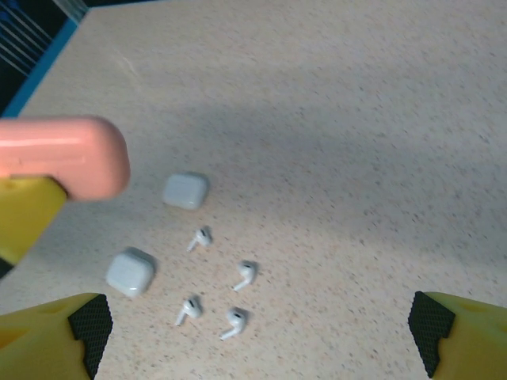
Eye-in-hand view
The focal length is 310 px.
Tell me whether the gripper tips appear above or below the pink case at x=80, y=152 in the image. below
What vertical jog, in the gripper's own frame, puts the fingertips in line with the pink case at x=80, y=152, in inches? up by 1.1
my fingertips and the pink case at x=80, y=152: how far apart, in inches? 4.2
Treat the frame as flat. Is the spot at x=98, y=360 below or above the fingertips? below
